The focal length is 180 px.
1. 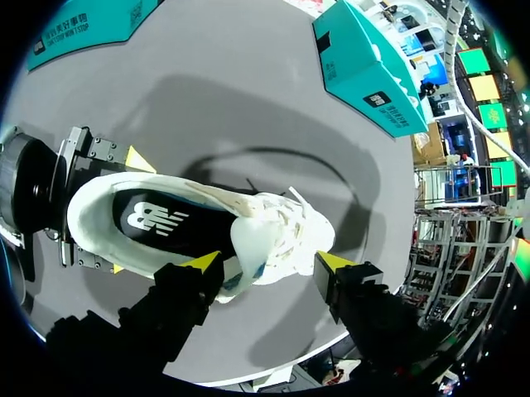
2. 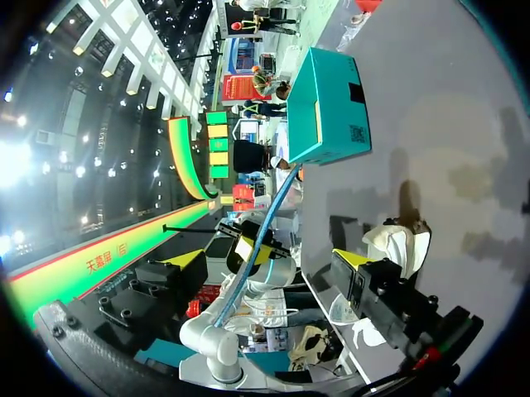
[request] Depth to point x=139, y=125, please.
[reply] 497.6 centimetres
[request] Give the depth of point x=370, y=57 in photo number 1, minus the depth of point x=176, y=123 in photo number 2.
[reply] -636.4 centimetres
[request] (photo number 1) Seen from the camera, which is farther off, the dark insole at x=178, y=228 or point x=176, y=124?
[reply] point x=176, y=124
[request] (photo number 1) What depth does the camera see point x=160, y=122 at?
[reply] 17.8 centimetres
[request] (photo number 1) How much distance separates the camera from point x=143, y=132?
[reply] 16.8 centimetres
